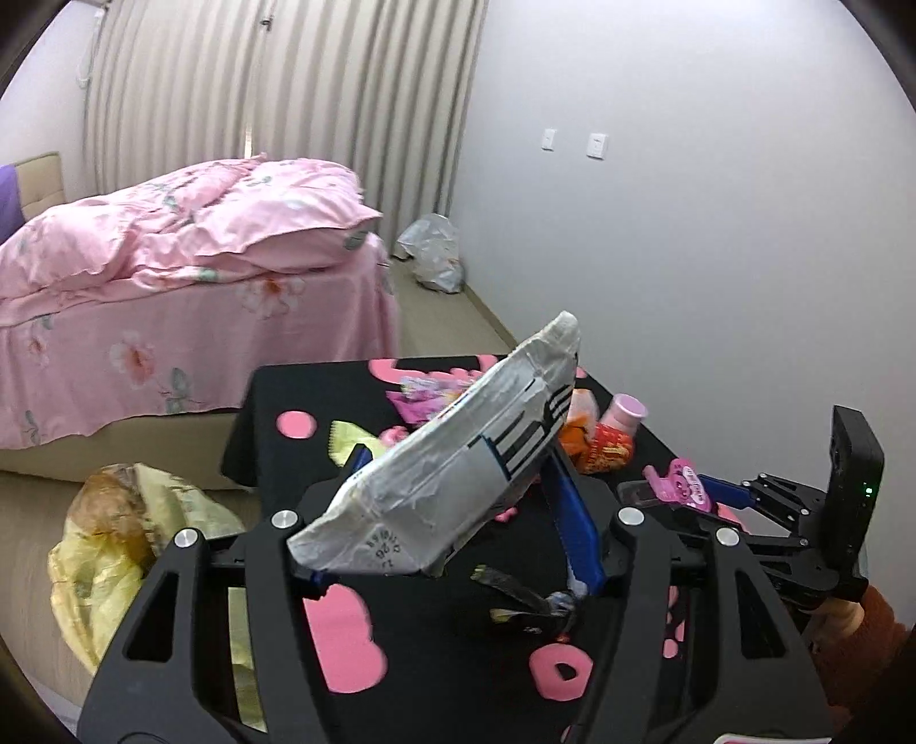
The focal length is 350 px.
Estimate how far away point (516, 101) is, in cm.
134.1
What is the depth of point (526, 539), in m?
0.300
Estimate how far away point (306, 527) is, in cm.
7.4
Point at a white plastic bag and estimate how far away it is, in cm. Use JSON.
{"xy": [430, 238], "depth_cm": 192.0}
